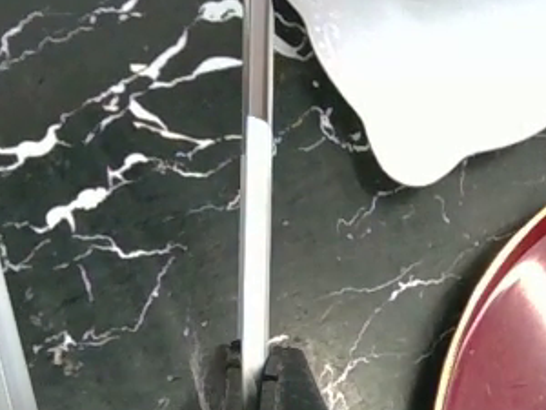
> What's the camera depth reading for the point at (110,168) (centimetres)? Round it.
36 cm
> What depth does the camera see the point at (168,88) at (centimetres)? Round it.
37 cm
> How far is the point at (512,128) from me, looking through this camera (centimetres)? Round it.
36 cm
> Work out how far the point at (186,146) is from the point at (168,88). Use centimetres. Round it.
3 cm
